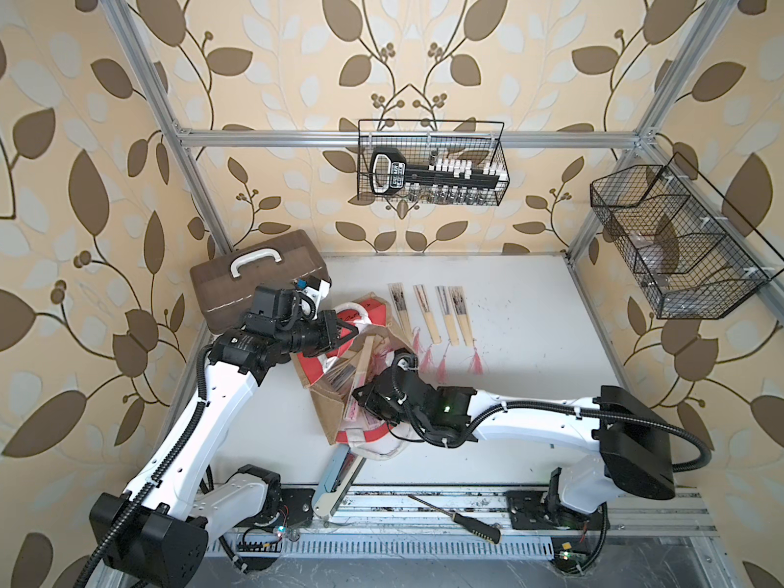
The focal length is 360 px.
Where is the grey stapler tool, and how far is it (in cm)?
(345, 468), 78.4 cm
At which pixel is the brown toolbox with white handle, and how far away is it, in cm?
(229, 281), 89.3 cm
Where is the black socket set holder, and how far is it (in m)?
(390, 174), 0.853 m
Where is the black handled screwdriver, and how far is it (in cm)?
(484, 530), 71.0 cm
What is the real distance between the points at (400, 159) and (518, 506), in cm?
78.8
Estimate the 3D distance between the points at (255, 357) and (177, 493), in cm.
17.7
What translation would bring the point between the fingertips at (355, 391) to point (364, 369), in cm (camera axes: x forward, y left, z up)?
2.6, -1.9, 4.1
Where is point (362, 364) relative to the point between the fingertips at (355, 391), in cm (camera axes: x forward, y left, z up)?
4.5, -1.5, 4.9
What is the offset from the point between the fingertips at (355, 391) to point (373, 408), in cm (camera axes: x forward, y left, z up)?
-9.6, -4.2, -0.7
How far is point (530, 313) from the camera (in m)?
1.07
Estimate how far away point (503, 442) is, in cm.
53.0
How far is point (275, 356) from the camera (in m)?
0.55
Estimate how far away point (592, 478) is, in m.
0.55
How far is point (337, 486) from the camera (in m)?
0.76
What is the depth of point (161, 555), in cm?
40.3
